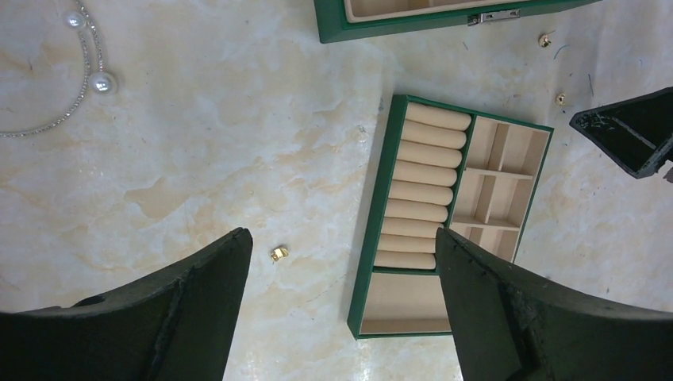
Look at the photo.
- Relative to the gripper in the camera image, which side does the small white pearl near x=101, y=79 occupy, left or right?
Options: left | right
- left
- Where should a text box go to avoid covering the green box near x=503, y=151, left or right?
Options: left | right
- left
